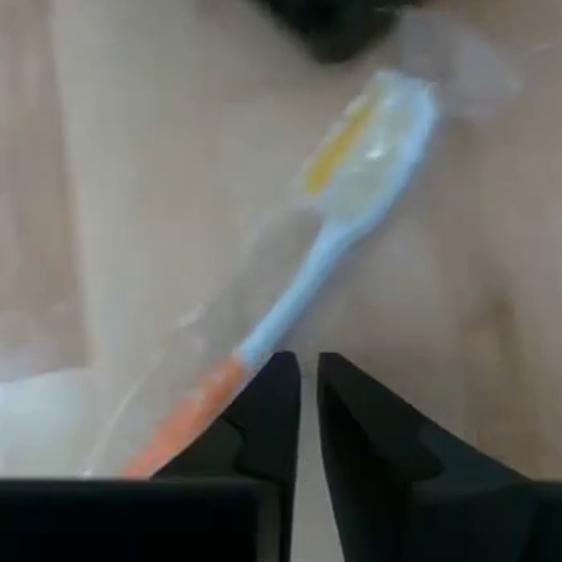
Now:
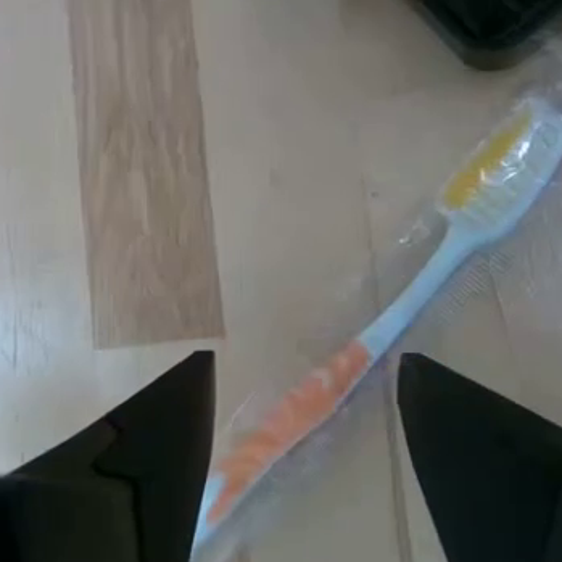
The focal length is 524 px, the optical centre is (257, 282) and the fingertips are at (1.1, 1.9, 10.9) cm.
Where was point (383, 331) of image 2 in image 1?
[262, 339]
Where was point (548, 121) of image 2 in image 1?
[405, 93]
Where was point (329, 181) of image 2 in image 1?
[191, 184]
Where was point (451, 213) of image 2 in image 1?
[317, 200]
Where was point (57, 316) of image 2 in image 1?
out of view
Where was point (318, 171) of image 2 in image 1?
[180, 176]
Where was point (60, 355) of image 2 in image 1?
out of view
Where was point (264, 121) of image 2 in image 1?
[126, 129]
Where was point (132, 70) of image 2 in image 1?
out of view
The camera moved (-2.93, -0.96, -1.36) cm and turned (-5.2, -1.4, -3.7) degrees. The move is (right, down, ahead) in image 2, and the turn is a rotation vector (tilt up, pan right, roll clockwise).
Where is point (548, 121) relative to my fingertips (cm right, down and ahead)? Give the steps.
In image 1: (405, 93)
Lens distortion: small
Without the rotation = (405, 93) rotated by (5.2, 1.4, 3.7) degrees = (439, 47)
Disparity in x = 439 - 548 = -109 px
Pixels from centre = 439 - 257 = 182 px
Depth = (focal length * move right - pixels from centre * move ahead) / disparity = (524 * (-2.93) - 182 * (-1.36)) / (-109) = (-1535.32 - (-247.52)) / (-109) = -1287.8 / (-109) = 11.8 cm
Right of the camera = (x - centre x) * depth / focal length = (548 - 257) * 11.8 / 524 = 6.6 cm
Down from the camera = (y - centre y) * depth / focal length = (121 - 282) * 11.8 / 524 = -3.6 cm
From the fingertips = (right, down, depth) - fingertips = (6.6, -3.6, 11.8) - (1.1, 1.9, 10.9) = (5.5, -5.5, 0.9) cm
If I closed now, would that point be between the fingertips? no
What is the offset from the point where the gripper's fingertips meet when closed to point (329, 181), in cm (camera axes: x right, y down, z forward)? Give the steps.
In image 1: (191, 184)
Lens distortion: small
Without the rotation = (191, 184) rotated by (5.2, 1.4, 3.7) degrees = (211, 130)
Disparity in x = 211 - 329 = -118 px
Pixels from centre = 211 - 257 = -46 px
Depth = (focal length * move right - pixels from centre * move ahead) / disparity = (524 * (-2.93) - (-46) * (-1.36)) / (-118) = (-1535.32 - 62.56) / (-118) = -1597.88 / (-118) = 13.5 cm
Right of the camera = (x - centre x) * depth / focal length = (329 - 257) * 13.5 / 524 = 1.9 cm
Down from the camera = (y - centre y) * depth / focal length = (181 - 282) * 13.5 / 524 = -2.6 cm
From the fingertips = (right, down, depth) - fingertips = (1.9, -2.6, 13.5) - (1.1, 1.9, 10.9) = (0.8, -4.5, 2.6) cm
If I closed now, would that point be between the fingertips? no
